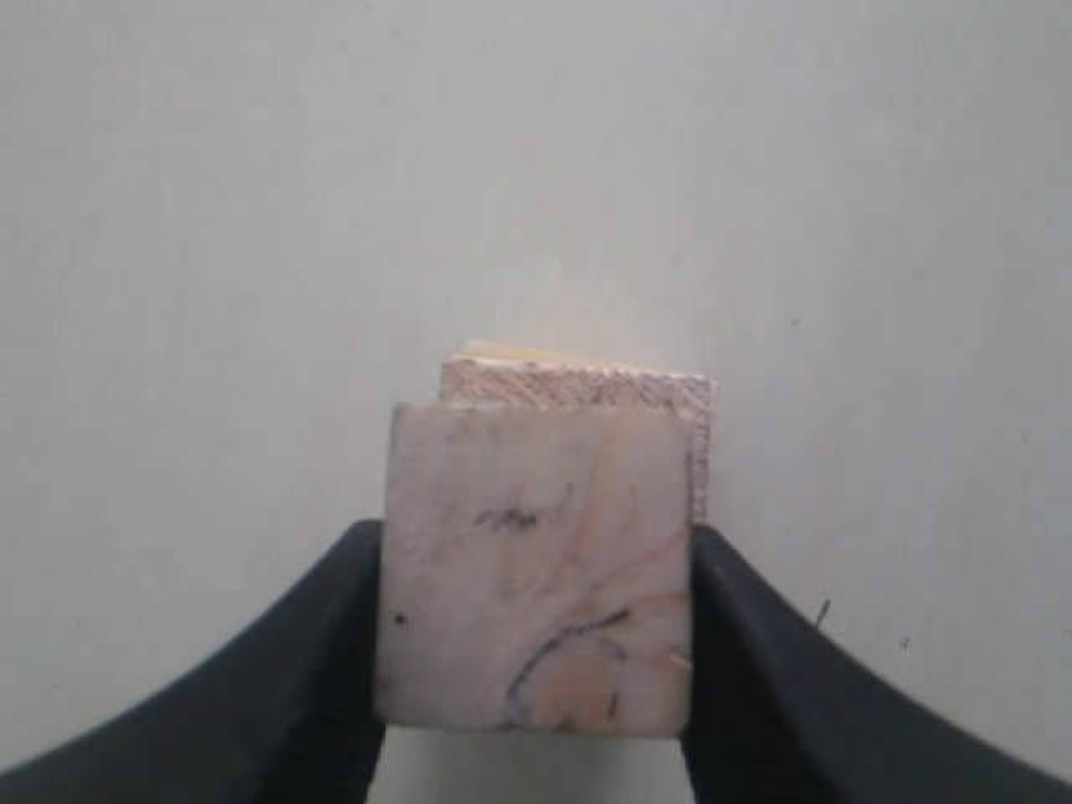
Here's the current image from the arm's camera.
**Before I do anything, I need to know how wide the wood cube at (538,607) is.**
0.037 m

